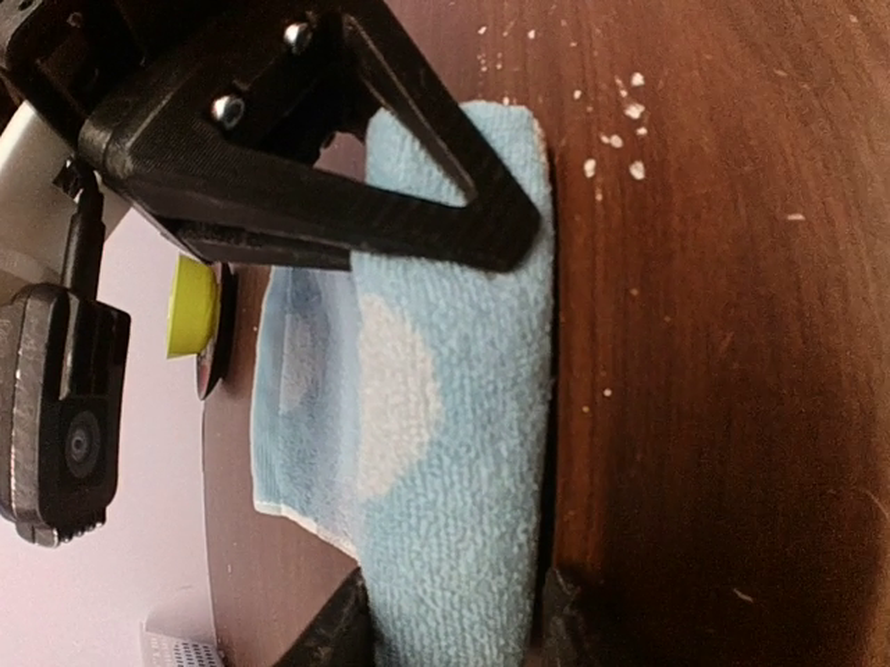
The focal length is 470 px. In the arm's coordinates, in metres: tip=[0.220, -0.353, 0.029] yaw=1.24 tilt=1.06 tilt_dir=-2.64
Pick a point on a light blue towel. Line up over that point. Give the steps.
Light blue towel: at (403, 388)
Spot straight below the gripper: (521, 576)
Offset right in the picture ≈ 0.005 m (measured parallel to the ground, though from here the point appears left of the landing spot)
Offset up in the picture ≈ 0.043 m
Picture right, in the arm's axes = (cos(yaw), sin(yaw)) = (cos(1.24), sin(1.24)) = (0.325, 0.946)
Picture up, in the arm's axes = (-sin(yaw), cos(yaw)) = (-0.946, 0.325)
Move = offset right × picture right + offset up × picture up = 0.005 × (0.325, 0.946) + 0.043 × (-0.946, 0.325) = (-0.039, 0.019) m
New position = tip + move = (0.220, -0.353) + (-0.039, 0.019) = (0.181, -0.334) m
Distance to move = √((-0.039)² + 0.019²) = 0.043 m
Lined up before moving (within 0.02 m)? 0.043 ≥ 0.02, so no
